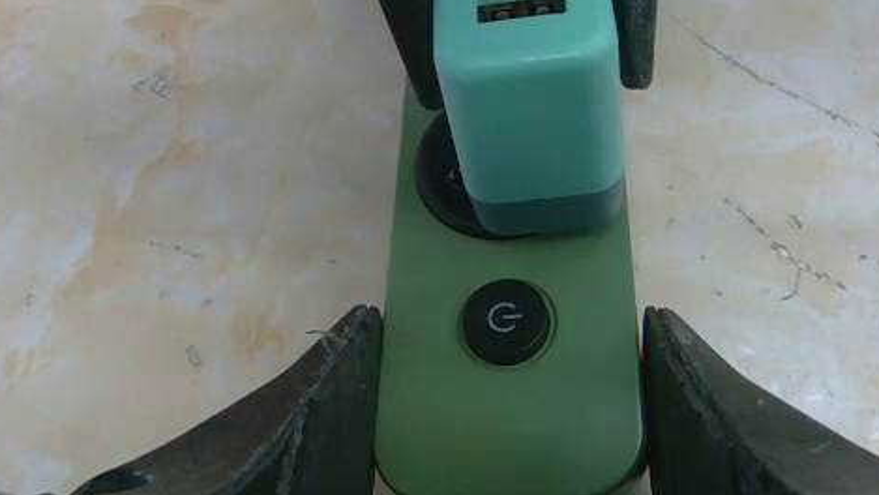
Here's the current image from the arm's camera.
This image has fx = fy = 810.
Distance from the claw tips to the teal USB plug at (525,23) is estimated at 6 centimeters.
From where the picture was taken, the green power strip at (508,439) is about 13 centimeters away.
